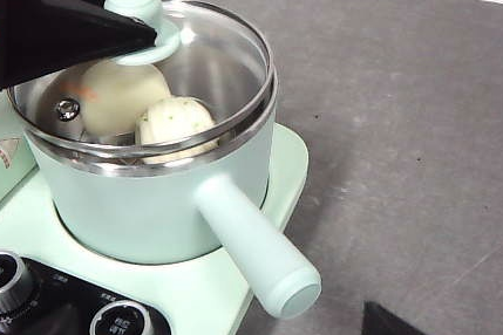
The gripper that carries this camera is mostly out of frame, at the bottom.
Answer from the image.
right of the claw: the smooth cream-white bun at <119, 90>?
No.

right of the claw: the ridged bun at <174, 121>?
No.

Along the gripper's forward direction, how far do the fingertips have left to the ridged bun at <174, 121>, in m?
0.217m.

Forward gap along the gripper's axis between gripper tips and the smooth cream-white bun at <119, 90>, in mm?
240mm.

